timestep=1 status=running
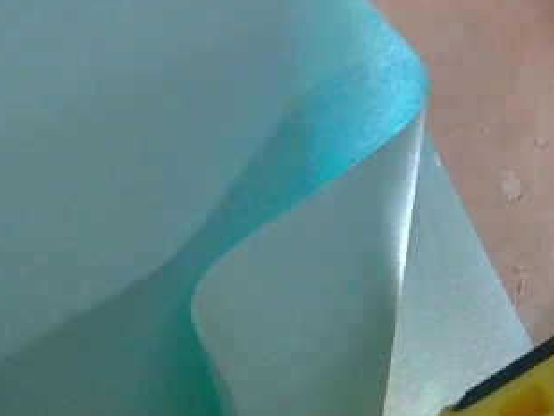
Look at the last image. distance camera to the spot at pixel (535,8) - 16.3 centimeters
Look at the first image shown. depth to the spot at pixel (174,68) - 9.7 centimeters
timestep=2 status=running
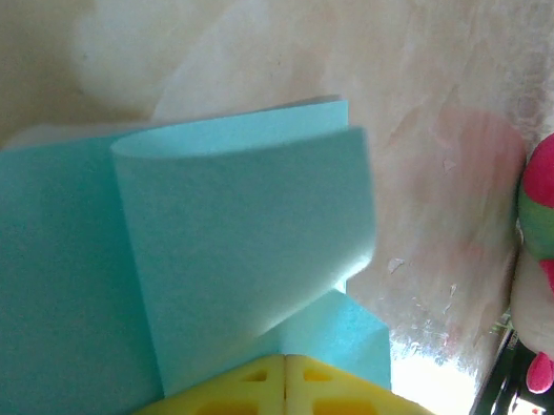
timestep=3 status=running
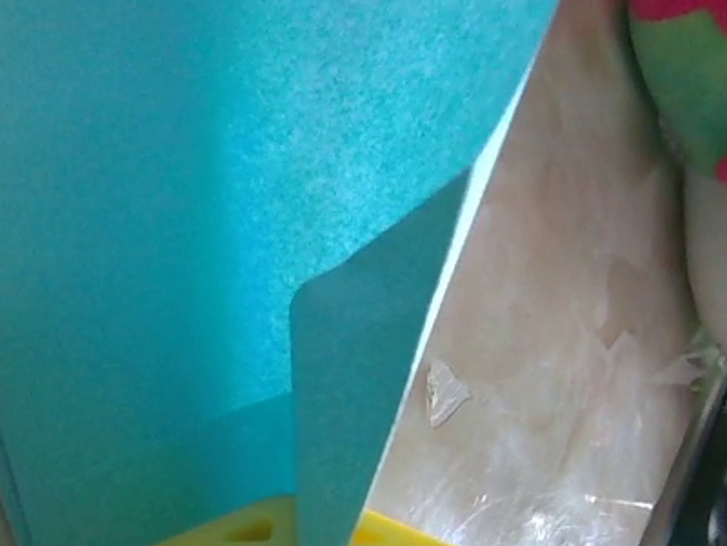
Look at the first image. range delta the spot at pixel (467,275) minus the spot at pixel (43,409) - 5.7 centimeters
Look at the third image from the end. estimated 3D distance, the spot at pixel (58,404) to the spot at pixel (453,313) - 7.9 centimeters
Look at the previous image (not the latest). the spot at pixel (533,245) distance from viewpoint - 29.1 centimeters
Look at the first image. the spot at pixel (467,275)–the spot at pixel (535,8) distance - 6.7 centimeters
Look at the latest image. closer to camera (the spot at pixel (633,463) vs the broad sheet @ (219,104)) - the broad sheet @ (219,104)
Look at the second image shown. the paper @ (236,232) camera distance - 7.3 centimeters
